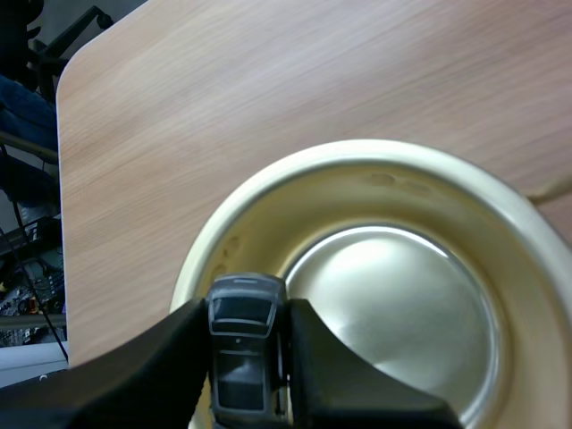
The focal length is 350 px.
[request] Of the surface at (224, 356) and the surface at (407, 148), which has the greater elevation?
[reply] the surface at (224, 356)
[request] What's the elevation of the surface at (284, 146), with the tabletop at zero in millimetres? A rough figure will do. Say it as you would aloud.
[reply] zero millimetres
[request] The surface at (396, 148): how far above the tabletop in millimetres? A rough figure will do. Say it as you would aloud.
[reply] sixty-seven millimetres
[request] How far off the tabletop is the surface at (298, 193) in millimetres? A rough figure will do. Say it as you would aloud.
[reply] fifty-two millimetres
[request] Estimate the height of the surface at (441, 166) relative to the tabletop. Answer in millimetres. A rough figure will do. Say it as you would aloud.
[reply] sixty-eight millimetres
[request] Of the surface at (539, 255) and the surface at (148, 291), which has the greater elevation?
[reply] the surface at (539, 255)
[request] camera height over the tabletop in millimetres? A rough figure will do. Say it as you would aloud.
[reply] two hundred four millimetres
